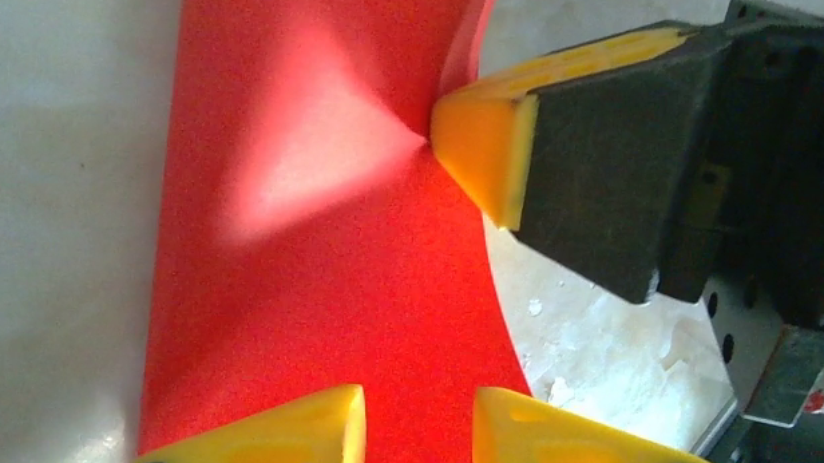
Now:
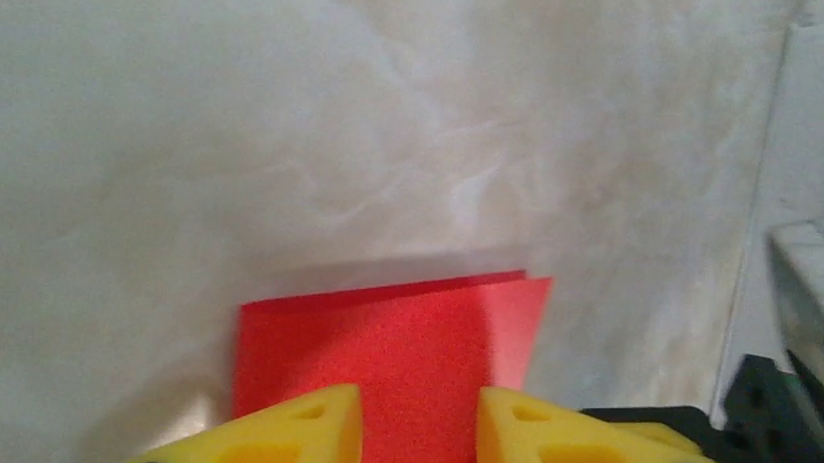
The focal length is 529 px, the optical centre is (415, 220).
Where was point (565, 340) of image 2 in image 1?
[540, 25]
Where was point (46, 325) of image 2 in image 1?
out of view
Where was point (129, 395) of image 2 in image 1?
out of view
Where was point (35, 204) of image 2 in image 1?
out of view
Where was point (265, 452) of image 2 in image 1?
on the gripper
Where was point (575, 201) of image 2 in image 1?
out of view
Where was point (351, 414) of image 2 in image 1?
on the gripper
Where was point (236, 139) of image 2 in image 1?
out of view
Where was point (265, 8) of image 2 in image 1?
out of view
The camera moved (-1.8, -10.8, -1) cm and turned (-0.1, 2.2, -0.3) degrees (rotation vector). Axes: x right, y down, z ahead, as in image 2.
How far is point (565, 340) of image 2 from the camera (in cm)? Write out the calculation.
Match in image 1: (540, 25)
Lens distortion: small
With the camera's turn undone = (540, 25) rotated by (0.1, -2.2, 0.3) degrees = (520, 26)
Parallax in y = 26 - 340 = -314 px
Pixels from centre = 26 - 220 = -194 px
Depth = (focal length × move down - pixels from centre × move ahead) / parallax = (529 × (-10.8) - (-194) × (-1)) / (-314) = (-5713.2 - 194) / (-314) = -5907.2 / (-314) = 18.8 cm
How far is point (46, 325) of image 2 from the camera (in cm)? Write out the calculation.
Match in image 1: out of view, so can't triangulate
Depth by eye ≈ 8.0 cm
